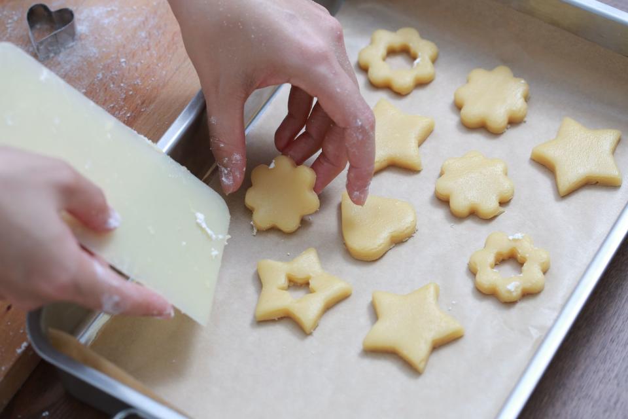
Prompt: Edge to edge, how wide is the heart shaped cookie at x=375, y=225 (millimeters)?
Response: roughly 48 mm

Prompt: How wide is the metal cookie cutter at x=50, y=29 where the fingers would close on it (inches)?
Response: 1.4 in

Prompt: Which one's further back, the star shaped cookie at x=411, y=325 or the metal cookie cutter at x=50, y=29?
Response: That would be the metal cookie cutter.

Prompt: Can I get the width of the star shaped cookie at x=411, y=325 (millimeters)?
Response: Around 53 mm across.

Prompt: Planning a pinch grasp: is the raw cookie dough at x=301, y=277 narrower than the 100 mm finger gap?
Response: Yep

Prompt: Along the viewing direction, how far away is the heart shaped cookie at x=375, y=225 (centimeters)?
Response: It's 67.4 cm away.

